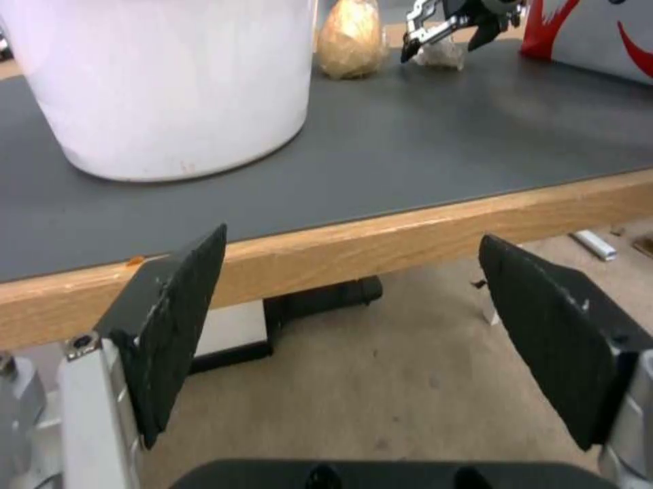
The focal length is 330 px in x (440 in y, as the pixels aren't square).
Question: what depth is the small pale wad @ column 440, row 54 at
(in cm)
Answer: 41.2 cm

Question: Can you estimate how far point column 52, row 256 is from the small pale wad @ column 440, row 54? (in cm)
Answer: 41.7 cm

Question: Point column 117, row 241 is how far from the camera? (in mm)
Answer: 168 mm

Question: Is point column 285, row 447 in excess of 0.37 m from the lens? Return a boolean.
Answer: true

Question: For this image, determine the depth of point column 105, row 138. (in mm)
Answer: 189 mm

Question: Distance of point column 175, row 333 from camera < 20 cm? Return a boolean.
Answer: true

